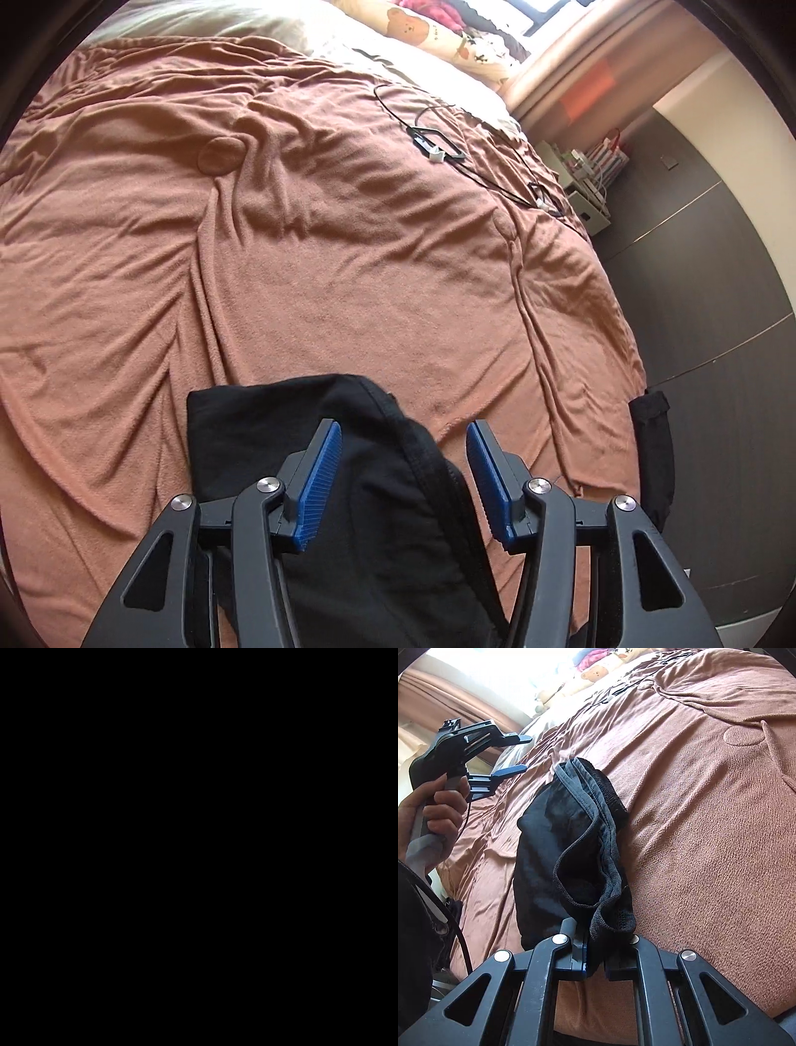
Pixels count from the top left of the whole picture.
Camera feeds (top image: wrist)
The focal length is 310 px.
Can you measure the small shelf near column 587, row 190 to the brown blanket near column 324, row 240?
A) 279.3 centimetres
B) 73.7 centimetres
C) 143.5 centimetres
C) 143.5 centimetres
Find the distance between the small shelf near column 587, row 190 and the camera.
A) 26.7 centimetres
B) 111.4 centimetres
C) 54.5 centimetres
B) 111.4 centimetres
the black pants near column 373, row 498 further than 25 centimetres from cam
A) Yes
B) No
B) No
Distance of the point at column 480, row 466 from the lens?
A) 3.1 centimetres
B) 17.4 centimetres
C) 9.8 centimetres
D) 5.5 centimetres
C) 9.8 centimetres
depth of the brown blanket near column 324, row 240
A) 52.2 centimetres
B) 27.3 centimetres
B) 27.3 centimetres
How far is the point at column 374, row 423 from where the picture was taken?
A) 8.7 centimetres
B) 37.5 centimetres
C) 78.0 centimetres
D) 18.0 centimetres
D) 18.0 centimetres
